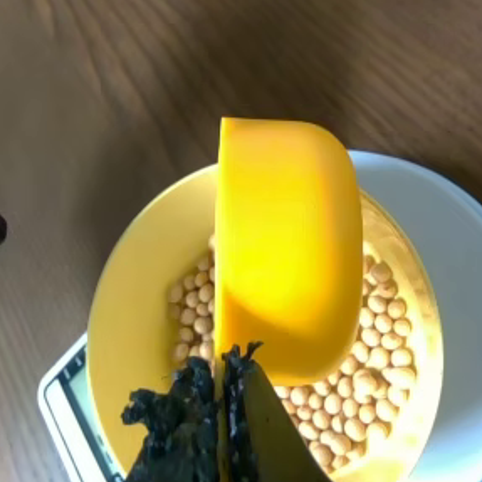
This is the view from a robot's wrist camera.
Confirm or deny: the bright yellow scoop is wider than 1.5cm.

yes

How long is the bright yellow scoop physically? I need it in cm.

5.9

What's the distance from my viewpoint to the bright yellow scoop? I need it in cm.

11.6

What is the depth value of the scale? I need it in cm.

18.3

